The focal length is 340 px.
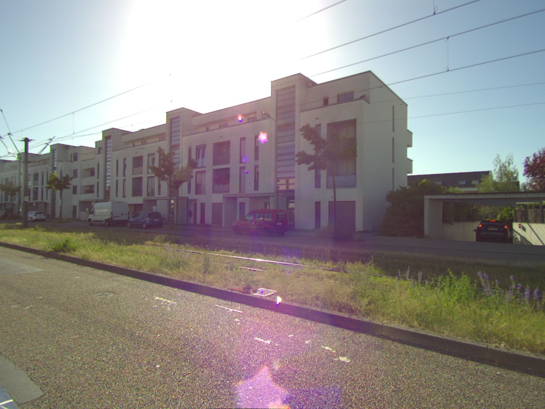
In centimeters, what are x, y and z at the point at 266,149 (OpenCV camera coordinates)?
(-62, -497, 3139)

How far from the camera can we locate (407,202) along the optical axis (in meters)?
23.1

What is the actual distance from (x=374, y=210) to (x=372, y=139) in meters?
5.43

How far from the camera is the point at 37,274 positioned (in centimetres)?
738

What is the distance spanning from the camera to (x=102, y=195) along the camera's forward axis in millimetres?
48860

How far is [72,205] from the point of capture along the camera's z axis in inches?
2272

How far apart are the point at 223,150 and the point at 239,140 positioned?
3.62 m

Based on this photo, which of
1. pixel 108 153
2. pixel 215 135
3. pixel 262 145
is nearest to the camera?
pixel 262 145

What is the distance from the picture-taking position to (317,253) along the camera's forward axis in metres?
12.3

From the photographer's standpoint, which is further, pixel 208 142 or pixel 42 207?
pixel 42 207

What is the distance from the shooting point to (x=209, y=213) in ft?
117

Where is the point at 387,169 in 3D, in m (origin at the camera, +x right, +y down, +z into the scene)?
(10.01, -3.00, 30.59)

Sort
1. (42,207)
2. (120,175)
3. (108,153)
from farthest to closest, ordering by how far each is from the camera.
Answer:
(42,207)
(108,153)
(120,175)

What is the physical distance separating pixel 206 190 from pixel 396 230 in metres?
20.3

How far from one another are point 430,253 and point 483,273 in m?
5.12

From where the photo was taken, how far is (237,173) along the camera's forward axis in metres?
33.4

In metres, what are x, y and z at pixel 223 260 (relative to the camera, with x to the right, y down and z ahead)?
(-1.50, 1.66, 10.26)

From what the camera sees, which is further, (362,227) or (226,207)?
(226,207)

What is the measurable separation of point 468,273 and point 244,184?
84.5 ft

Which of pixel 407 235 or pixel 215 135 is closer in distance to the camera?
pixel 407 235

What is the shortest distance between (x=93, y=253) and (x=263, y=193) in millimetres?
22626

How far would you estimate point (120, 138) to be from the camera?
159 feet

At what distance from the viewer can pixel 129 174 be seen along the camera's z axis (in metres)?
44.7
